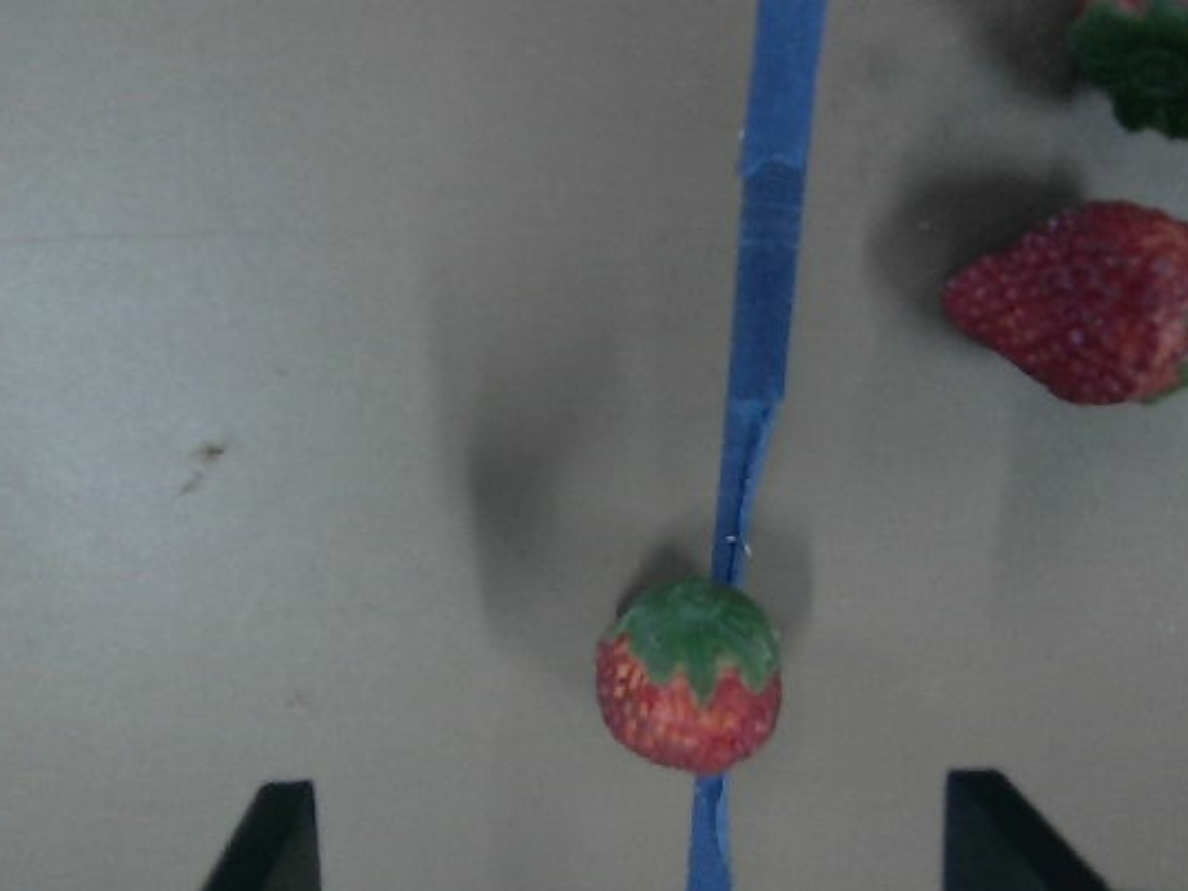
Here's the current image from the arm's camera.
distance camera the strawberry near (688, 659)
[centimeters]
The estimated depth of the strawberry near (688, 659) from the camera is 16.6 centimeters.
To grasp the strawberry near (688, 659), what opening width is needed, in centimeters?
The width of the strawberry near (688, 659) is 3.0 centimeters.
